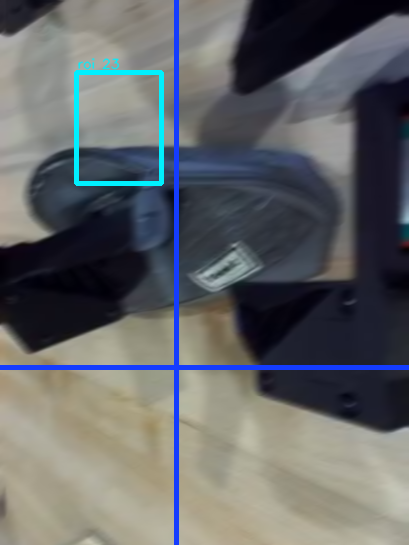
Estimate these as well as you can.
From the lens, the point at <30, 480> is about 0.512 metres away.
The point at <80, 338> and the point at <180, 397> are 0.150 metres apart.
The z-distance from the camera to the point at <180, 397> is 0.325 metres.
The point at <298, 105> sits 0.249 metres from the camera.
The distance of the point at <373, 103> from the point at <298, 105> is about 0.156 metres.
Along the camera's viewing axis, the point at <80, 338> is 0.424 metres out.
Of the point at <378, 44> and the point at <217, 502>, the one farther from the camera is the point at <217, 502>.
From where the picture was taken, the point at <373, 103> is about 0.105 metres away.
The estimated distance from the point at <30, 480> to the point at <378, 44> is 0.570 metres.
